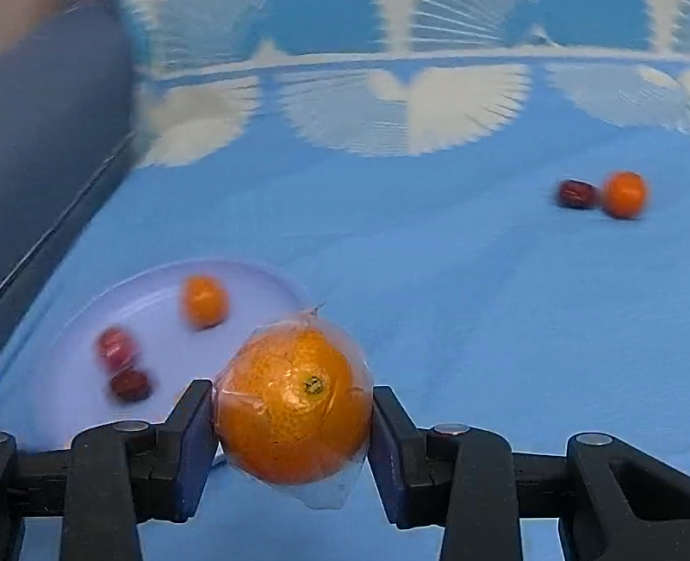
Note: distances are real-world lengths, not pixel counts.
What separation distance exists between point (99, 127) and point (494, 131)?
405 millimetres

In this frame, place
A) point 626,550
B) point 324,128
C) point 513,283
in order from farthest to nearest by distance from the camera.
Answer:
point 324,128
point 513,283
point 626,550

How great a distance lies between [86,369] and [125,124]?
0.345 m

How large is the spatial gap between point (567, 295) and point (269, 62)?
0.451 m

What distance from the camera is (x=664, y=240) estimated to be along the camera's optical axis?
44.0 centimetres

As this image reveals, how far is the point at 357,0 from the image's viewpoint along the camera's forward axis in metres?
0.666

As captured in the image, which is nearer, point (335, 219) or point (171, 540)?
point (171, 540)

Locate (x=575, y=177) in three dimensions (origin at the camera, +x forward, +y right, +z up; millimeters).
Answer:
(521, 198, 85)

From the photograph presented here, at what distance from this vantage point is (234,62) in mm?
708

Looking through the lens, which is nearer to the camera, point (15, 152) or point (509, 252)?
point (509, 252)

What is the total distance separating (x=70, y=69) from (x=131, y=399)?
15.65 inches

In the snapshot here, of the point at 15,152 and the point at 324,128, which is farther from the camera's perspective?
the point at 324,128

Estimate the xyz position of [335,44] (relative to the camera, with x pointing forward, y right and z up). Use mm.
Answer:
(691, -8, 265)

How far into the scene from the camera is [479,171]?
55.6 centimetres

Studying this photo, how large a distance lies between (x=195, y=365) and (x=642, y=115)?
0.472 m

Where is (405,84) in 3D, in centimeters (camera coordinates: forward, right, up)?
(67.9, 6.8, 21.2)

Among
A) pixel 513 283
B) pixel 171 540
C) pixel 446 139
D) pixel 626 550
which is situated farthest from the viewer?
pixel 446 139

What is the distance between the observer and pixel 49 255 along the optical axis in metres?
0.542

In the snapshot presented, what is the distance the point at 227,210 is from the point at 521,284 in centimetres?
28.1

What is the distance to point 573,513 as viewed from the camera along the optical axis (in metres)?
0.085

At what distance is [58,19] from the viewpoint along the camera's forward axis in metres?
0.709

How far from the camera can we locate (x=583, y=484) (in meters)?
0.081

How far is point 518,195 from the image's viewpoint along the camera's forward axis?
0.518 m
